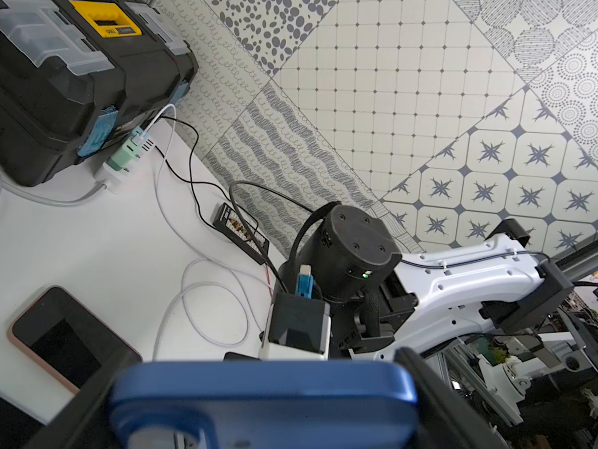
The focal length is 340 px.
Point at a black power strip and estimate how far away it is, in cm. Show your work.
Pixel: (228, 225)
Endpoints: (215, 210), (266, 252)
Size in the image = sqrt((266 - 215)^2 + (252 - 210)^2) = 66 px
Real size: about 14.2 cm
Distance from the camera = focal length * real size / size in the image = 340 * 14.2 / 66 = 73.2 cm
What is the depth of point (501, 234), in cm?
44.0
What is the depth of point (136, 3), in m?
0.70
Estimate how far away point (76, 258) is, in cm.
47.4
